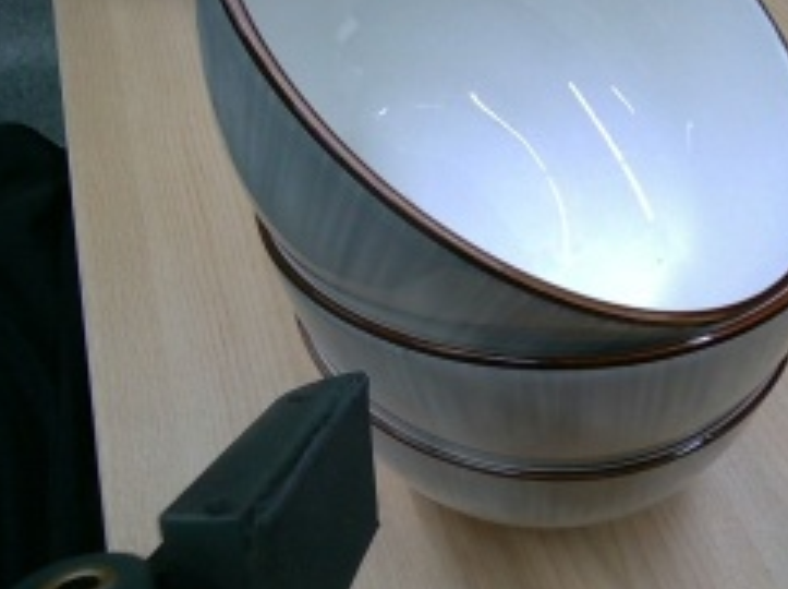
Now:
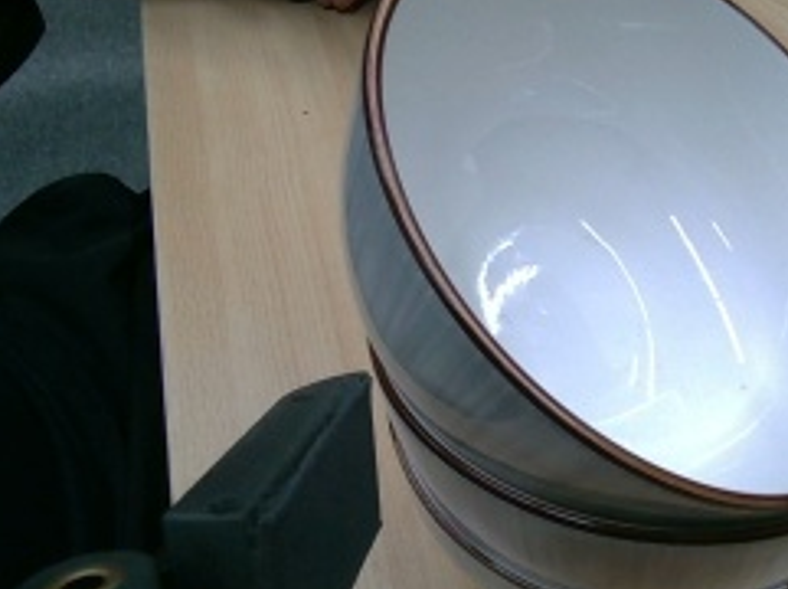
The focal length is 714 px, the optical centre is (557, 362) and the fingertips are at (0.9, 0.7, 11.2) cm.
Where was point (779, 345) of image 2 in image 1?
[689, 207]
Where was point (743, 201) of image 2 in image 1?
[648, 67]
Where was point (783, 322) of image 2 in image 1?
[692, 184]
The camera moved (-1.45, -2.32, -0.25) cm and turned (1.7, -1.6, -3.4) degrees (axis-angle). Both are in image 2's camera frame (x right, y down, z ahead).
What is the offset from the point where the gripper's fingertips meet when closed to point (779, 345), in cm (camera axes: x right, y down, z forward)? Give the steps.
In image 1: (689, 207)
Lens distortion: small
With the camera's turn undone = (689, 207) rotated by (-1.7, 1.6, 3.4) degrees = (717, 237)
Disparity in y = 237 - 345 = -108 px
Pixels from centre = 237 - 362 = -125 px
Depth = (focal length * move down - pixels from centre * move ahead) / disparity = (714 * (-2.32) - (-125) * (-0.25)) / (-108) = (-1656.48 - 31.25) / (-108) = -1687.73 / (-108) = 15.6 cm
Right of the camera = (x - centre x) * depth / focal length = (779 - 557) * 15.6 / 714 = 4.9 cm
Down from the camera = (y - centre y) * depth / focal length = (345 - 362) * 15.6 / 714 = -0.4 cm
From the fingertips = (right, down, depth) - fingertips = (4.9, -0.4, 15.6) - (0.9, 0.7, 11.2) = (4.0, -1.1, 4.4) cm
Would closing now pinch that exact spot? no
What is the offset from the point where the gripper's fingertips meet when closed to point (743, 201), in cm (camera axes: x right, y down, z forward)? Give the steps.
In image 1: (648, 67)
Lens distortion: small
With the camera's turn undone = (648, 67) rotated by (-1.7, 1.6, 3.4) degrees = (684, 97)
Disparity in y = 97 - 201 = -104 px
Pixels from centre = 97 - 362 = -265 px
Depth = (focal length * move down - pixels from centre * move ahead) / disparity = (714 * (-2.32) - (-265) * (-0.25)) / (-104) = (-1656.48 - 66.25) / (-104) = -1722.73 / (-104) = 16.6 cm
Right of the camera = (x - centre x) * depth / focal length = (743 - 557) * 16.6 / 714 = 4.3 cm
Down from the camera = (y - centre y) * depth / focal length = (201 - 362) * 16.6 / 714 = -3.7 cm
From the fingertips = (right, down, depth) - fingertips = (4.3, -3.7, 16.6) - (0.9, 0.7, 11.2) = (3.4, -4.4, 5.4) cm
Would closing now pinch that exact spot? no
